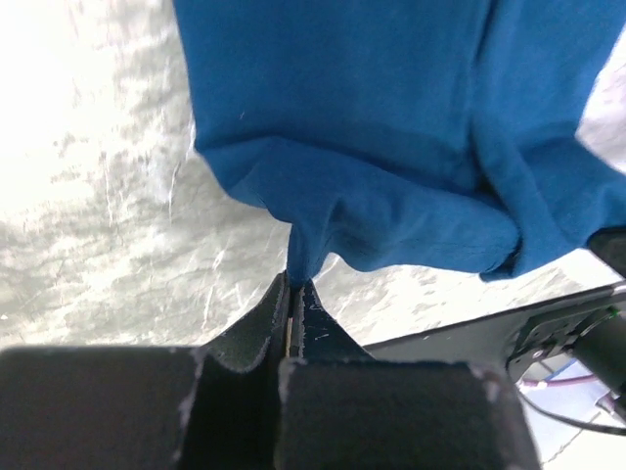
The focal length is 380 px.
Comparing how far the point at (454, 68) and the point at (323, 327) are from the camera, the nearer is the point at (323, 327).
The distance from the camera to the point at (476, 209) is 18.2 centimeters.
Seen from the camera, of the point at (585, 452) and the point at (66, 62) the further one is the point at (585, 452).
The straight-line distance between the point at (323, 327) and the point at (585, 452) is 102.7 centimeters.
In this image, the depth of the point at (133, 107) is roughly 13.5 centimeters.
